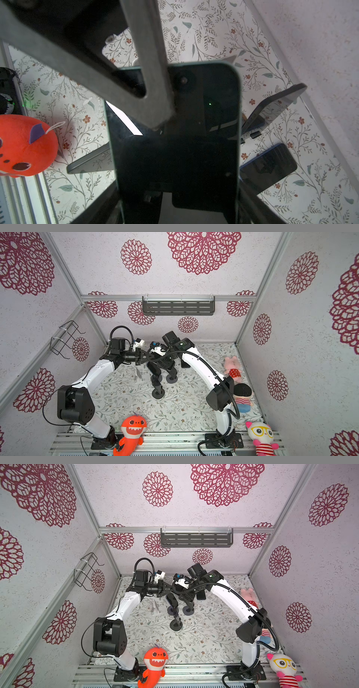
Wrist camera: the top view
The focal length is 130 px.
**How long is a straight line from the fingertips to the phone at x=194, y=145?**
Something like 4 centimetres.

